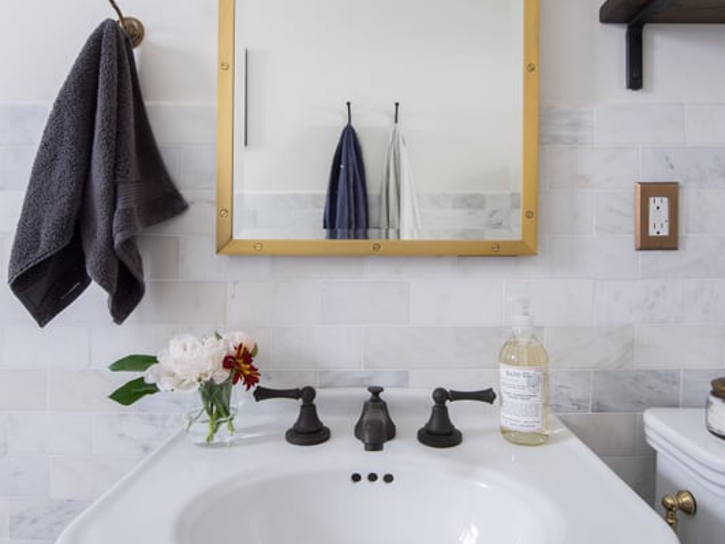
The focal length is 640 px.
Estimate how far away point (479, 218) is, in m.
1.17
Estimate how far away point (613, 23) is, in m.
1.19
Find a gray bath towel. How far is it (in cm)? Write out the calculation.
Position in the image: (93, 189)
Endpoints: (52, 317), (118, 25)
Span in pixels = sqrt((118 - 52)^2 + (317 - 25)^2) = 299 px
Actual span: about 50.5 cm
Depth = focal length * actual span / span in pixels = 640 * 50.5 / 299 = 108.1 cm
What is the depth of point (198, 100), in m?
1.18
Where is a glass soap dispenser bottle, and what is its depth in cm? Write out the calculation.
Position in the image: (524, 386)
Endpoints: (522, 308), (527, 444)
Span in pixels = sqrt((527 - 522)^2 + (444 - 308)^2) = 136 px
Actual span: about 21.9 cm
Depth = focal length * actual span / span in pixels = 640 * 21.9 / 136 = 103.1 cm
